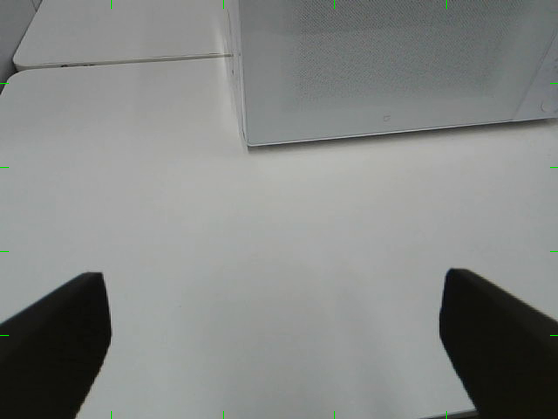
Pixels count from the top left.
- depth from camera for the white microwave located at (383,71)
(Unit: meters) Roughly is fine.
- about 0.49 metres
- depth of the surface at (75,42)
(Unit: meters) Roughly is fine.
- about 0.72 metres
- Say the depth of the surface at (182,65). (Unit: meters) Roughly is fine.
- about 0.68 metres
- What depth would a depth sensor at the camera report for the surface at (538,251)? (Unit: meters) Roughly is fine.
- about 0.47 metres
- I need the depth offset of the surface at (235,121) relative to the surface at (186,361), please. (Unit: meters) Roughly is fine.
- about 0.21 metres
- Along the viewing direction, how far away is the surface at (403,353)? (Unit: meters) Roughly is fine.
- about 0.40 metres
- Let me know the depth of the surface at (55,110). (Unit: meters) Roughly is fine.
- about 0.62 metres
